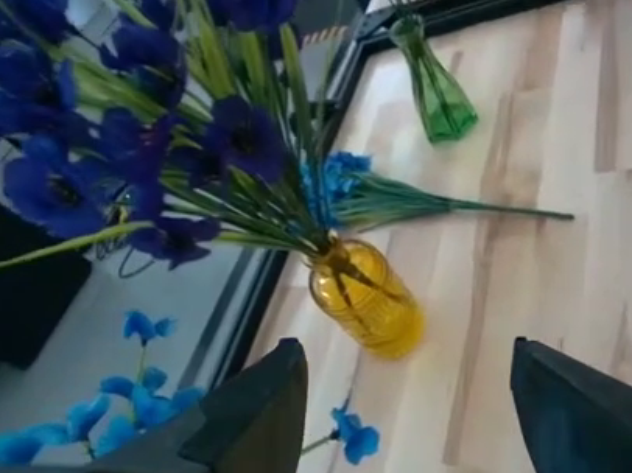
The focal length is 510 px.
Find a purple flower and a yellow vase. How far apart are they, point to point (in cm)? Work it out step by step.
Purple flower: at (242, 129), depth ≈ 19.9 cm
Yellow vase: at (372, 307), depth ≈ 39.0 cm
Gap in the image plane ≈ 10.0 cm
Depth gap = 39.0 - 19.9 = 19.1 cm
Straight-line distance = sqrt(gap in the image plane^2 + depth gap^2) = sqrt(10.0^2 + 19.1^2) = 21.6 cm
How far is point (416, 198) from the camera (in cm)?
51.0
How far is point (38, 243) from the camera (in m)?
2.35
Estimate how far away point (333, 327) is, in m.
0.49
